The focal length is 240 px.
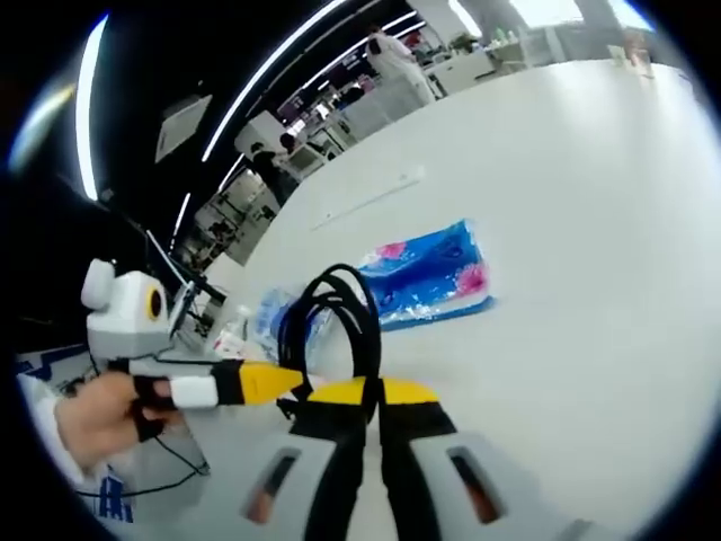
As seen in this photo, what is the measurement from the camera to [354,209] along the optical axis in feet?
1.540

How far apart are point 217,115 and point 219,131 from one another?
421 mm

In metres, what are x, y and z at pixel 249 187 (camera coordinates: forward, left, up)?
(4.525, 2.697, 1.924)

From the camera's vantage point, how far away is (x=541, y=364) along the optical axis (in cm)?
12.3

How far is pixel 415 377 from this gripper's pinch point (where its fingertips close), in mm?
66

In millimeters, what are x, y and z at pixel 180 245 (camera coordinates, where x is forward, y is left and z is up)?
(4370, 4635, 704)

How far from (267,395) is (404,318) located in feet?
0.457

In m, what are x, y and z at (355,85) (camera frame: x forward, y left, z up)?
(2.421, 0.203, 2.535)

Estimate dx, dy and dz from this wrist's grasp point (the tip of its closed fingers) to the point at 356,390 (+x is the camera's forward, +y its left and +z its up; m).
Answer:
(-0.038, 0.017, 0.007)

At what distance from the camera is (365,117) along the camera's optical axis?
3.583 ft

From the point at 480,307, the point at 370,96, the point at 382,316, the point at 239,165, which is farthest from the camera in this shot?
the point at 239,165

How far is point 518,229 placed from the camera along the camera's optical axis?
0.653 ft

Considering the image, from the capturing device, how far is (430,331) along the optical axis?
200 mm

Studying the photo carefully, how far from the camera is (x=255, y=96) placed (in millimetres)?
3584

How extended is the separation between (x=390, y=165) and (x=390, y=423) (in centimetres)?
53.6

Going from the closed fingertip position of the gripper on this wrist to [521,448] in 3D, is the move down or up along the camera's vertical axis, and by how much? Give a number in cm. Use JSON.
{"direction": "down", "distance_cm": 5.6}

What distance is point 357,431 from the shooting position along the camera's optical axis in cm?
6.4

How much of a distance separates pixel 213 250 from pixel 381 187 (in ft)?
18.994

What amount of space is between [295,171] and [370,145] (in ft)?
7.676

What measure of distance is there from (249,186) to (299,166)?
8.694 ft

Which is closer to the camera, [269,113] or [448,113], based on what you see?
[448,113]

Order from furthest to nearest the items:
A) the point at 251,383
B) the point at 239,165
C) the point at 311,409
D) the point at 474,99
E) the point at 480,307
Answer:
the point at 239,165 > the point at 474,99 > the point at 480,307 > the point at 251,383 > the point at 311,409

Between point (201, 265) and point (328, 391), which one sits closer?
point (328, 391)

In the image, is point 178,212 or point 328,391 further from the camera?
point 178,212

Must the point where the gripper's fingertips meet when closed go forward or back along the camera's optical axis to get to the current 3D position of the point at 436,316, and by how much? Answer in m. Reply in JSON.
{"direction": "forward", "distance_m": 0.074}

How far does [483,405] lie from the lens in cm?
13.3

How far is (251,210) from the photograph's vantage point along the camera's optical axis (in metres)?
4.470
